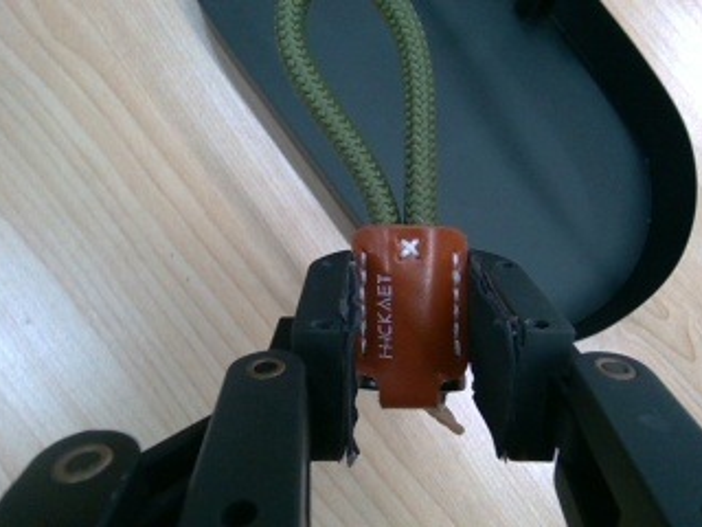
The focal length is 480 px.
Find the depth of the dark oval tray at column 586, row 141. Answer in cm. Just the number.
24.1
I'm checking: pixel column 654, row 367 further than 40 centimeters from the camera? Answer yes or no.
No
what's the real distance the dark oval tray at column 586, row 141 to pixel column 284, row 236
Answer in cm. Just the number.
16.2
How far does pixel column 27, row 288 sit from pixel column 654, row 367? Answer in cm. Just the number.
30.8
